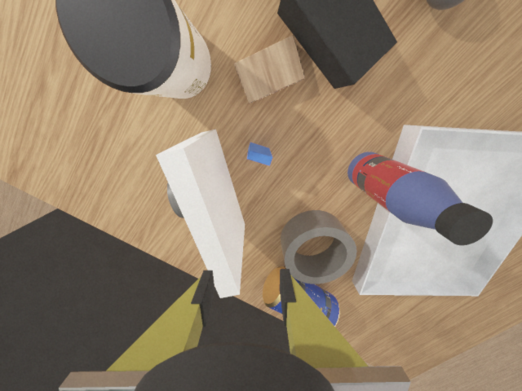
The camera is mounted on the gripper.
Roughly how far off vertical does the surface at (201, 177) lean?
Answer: 0 deg
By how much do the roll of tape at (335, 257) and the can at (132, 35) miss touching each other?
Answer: 21.2 centimeters
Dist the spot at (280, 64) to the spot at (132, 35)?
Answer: 13.9 centimeters
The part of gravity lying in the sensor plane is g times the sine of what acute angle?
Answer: 24 deg
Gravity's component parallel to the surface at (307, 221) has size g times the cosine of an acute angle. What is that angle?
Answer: 0 deg
